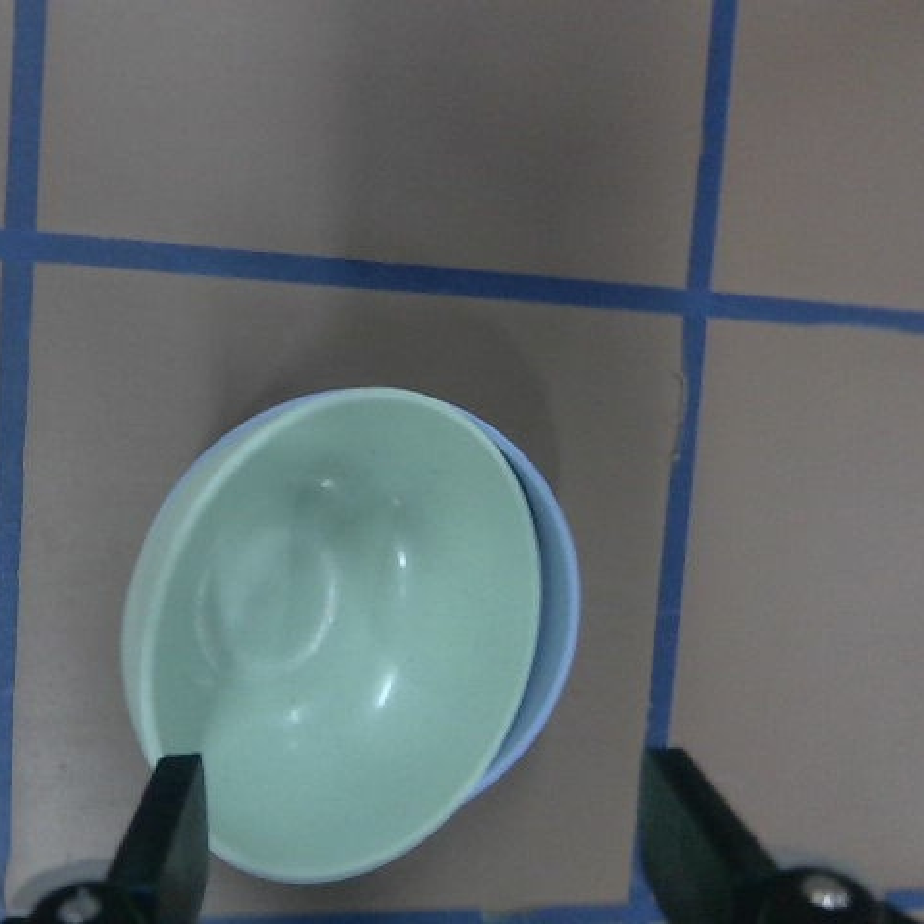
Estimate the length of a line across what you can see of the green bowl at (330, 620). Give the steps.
True size: about 13.2 cm
Edge pixels: (152, 761), (522, 497)
Size in pixels = sqrt((522 - 152)^2 + (761 - 497)^2) = 455 px
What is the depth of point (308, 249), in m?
0.308
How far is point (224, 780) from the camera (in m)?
0.265
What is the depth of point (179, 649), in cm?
28.0
